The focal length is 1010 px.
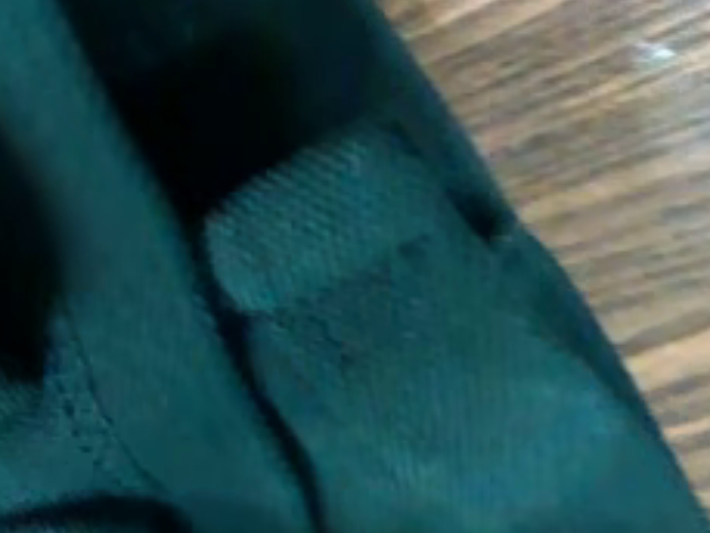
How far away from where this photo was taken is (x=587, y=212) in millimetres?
99

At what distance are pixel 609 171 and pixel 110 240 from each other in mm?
46

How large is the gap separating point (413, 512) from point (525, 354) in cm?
2.1

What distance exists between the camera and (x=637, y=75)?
0.093 m

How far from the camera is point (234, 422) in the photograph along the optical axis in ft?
0.328

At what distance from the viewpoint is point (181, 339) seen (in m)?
0.097

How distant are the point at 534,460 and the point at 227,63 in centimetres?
4.8

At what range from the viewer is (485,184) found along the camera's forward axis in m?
0.096

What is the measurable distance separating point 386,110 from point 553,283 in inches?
0.89

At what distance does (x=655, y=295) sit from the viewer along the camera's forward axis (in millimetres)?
101

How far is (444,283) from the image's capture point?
9.4cm

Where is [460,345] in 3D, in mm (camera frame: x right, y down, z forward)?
(9, 7, 96)

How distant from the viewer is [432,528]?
10.5 centimetres

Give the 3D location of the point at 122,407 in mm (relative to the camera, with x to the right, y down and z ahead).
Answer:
(-24, 15, 101)

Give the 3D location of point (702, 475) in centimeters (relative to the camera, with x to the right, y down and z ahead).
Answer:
(3.5, 2.2, 10.9)

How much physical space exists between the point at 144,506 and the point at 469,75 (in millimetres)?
56

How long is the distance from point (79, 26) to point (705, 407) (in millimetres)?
71

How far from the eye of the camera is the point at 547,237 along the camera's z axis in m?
0.101
